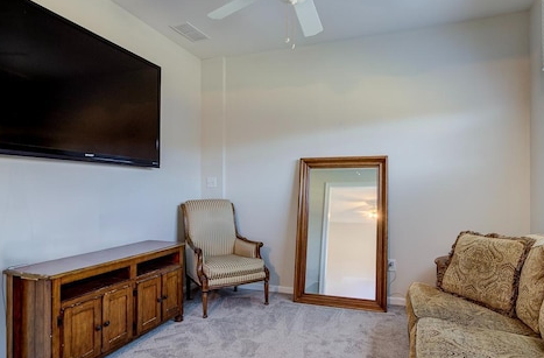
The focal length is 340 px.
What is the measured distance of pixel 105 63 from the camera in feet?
8.46

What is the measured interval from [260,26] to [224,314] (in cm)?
268

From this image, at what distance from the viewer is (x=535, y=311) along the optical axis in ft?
5.68

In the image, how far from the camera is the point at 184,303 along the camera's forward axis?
3285mm

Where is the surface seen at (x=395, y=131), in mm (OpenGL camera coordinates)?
(1224, 472, -3382)

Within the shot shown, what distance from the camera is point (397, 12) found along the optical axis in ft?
9.79

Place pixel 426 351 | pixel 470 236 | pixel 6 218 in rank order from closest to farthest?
pixel 426 351, pixel 6 218, pixel 470 236

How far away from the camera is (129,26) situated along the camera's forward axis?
118 inches

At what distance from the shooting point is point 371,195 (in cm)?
340

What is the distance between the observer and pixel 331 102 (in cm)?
361

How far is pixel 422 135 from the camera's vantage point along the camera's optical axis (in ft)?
10.8

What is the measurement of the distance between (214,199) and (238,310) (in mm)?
1222

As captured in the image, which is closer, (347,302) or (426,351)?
(426,351)

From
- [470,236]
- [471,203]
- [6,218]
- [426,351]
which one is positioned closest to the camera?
[426,351]

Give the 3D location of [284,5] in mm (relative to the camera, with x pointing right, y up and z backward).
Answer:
(105, 1438, -2841)

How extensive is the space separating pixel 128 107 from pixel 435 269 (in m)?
3.15

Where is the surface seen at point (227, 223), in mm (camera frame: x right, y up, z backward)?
(-487, -487, -3695)

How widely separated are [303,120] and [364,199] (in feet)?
3.50

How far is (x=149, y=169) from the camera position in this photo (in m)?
3.19

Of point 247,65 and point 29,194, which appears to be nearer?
point 29,194

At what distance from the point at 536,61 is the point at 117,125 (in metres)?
3.49

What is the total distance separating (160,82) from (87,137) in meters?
1.04

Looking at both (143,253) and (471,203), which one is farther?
(471,203)
